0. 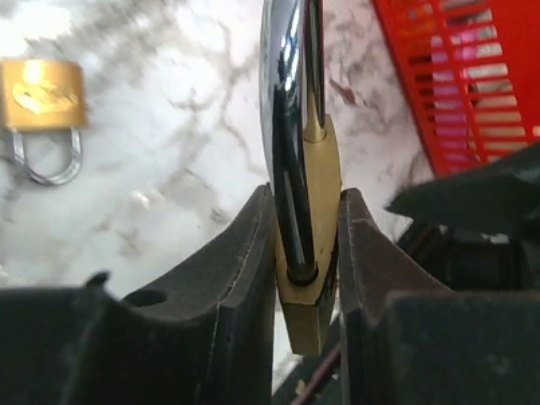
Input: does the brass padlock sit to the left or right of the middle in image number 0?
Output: Left.
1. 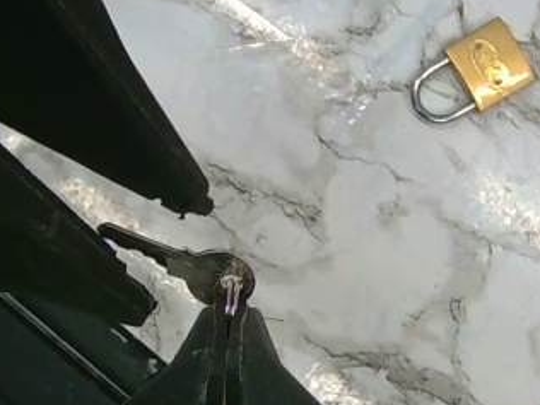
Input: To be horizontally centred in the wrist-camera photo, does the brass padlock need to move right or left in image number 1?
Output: Left.
